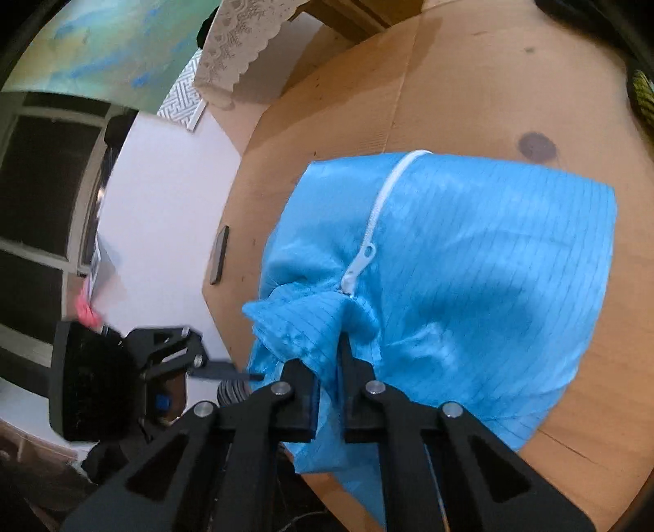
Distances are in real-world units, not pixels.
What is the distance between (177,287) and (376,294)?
822 mm

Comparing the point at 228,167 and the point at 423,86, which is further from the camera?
the point at 228,167

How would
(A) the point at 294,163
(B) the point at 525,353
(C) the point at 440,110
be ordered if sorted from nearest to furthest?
(B) the point at 525,353 < (C) the point at 440,110 < (A) the point at 294,163

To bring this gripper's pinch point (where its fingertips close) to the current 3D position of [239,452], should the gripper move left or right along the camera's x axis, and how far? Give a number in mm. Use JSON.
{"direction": "left", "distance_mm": 26}

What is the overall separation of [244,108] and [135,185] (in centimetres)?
46.8

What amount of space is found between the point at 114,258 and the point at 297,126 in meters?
0.693

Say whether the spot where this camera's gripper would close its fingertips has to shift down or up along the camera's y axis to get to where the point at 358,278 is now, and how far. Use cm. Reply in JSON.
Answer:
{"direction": "up", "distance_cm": 3.3}

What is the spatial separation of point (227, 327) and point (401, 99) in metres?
0.558

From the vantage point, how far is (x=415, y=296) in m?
0.141

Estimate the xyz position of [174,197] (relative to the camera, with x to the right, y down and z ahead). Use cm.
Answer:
(-50.5, -24.8, 68.8)

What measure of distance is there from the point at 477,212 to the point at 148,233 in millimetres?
863

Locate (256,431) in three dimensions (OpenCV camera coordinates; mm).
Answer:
(-22, 48, 64)

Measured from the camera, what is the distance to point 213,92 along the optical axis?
25.13 inches

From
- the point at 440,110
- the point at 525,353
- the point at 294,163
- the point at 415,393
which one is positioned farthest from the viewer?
the point at 294,163

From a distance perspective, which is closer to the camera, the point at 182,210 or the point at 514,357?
the point at 514,357

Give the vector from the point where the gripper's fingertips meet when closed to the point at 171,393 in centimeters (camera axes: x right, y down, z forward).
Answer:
(-16.3, 8.8, 7.2)

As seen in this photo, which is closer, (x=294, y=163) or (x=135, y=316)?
(x=294, y=163)

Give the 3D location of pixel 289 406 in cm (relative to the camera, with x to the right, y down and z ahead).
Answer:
(-1.4, 4.9, 8.2)

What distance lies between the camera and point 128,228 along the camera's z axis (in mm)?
612

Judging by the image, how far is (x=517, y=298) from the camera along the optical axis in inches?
3.87

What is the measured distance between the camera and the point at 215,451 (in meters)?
0.061

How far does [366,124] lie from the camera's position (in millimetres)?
290

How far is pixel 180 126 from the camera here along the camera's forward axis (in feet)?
2.054

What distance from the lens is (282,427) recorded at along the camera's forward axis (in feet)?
0.239

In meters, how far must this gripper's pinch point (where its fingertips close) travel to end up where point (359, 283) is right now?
0.046

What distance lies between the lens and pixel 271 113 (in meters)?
0.693

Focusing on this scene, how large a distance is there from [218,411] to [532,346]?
0.463ft
